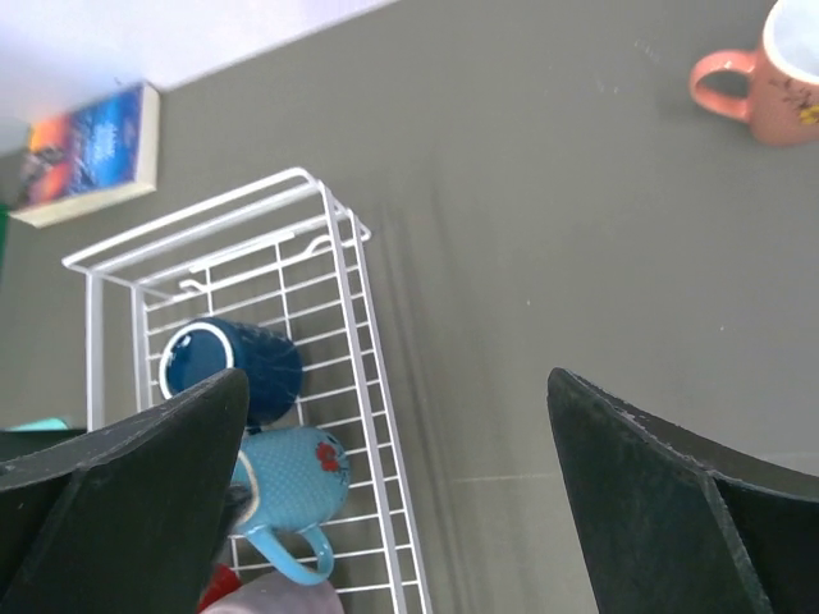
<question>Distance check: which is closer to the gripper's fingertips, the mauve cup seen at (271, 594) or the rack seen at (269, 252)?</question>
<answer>The mauve cup</answer>
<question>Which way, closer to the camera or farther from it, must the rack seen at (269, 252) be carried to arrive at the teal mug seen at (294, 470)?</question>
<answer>Closer</answer>
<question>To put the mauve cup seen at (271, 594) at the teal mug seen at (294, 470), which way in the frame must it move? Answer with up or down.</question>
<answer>Up</answer>
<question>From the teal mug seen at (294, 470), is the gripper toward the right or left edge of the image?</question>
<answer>Right</answer>
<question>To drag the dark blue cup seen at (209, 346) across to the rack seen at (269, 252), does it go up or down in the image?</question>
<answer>Up</answer>
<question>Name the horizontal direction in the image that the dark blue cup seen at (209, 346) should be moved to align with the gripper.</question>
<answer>Right</answer>
